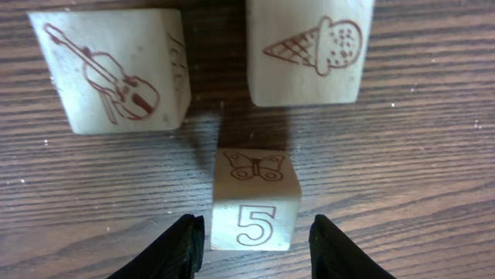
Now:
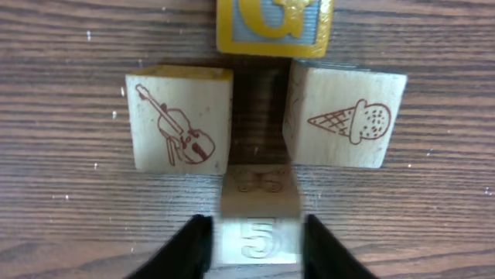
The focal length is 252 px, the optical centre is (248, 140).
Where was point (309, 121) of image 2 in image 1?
[265, 51]
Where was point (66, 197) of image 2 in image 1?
[22, 181]
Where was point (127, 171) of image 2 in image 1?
[83, 145]
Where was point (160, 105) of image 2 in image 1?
[81, 49]
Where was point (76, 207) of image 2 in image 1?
[37, 190]
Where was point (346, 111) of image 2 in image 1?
[307, 34]
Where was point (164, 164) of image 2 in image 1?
[104, 124]
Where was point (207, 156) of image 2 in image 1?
[152, 108]
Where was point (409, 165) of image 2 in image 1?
[393, 104]
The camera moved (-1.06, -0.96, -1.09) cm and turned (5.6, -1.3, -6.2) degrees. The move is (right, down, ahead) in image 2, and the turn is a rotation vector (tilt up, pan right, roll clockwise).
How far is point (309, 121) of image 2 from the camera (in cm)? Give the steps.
Match in image 1: (265, 51)
Lens distortion: small
Without the rotation = (265, 51) rotated by (-5.6, 1.3, 6.2) degrees = (278, 80)
Shift in y = 80 - 121 = -41 px
Pixels from centre = 80 - 140 = -60 px
Depth = (focal length * move down - pixels from centre * move ahead) / shift = (252 * (-0.96) - (-60) * (-1.09)) / (-41) = (-241.92 - 65.4) / (-41) = -307.32 / (-41) = 7.5 cm
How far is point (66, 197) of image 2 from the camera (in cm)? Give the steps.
Match in image 1: (22, 181)
Lens distortion: small
Without the rotation = (22, 181) rotated by (-5.6, 1.3, 6.2) degrees = (24, 181)
Shift in x = 24 - 66 = -42 px
Pixels from centre = 24 - 248 = -224 px
Depth = (focal length * move right - pixels from centre * move ahead) / shift = (252 * (-1.06) - (-224) * (-1.09)) / (-42) = (-267.12 - 244.16) / (-42) = -511.28 / (-42) = 12.2 cm
